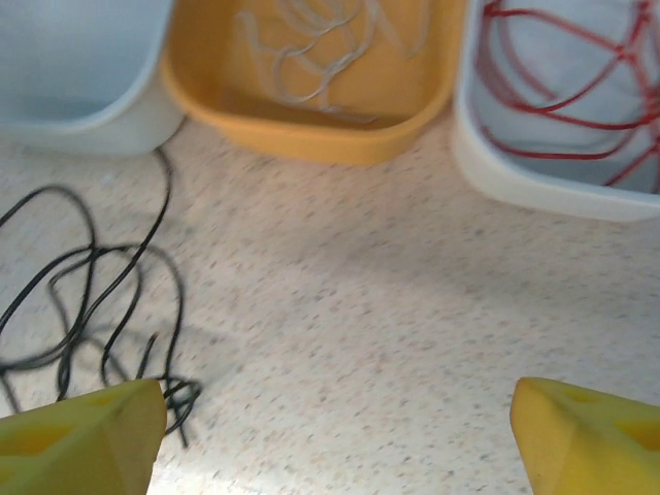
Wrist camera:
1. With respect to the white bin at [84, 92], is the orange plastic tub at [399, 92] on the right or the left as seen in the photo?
Right
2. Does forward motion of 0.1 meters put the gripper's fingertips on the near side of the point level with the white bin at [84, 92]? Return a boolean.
True
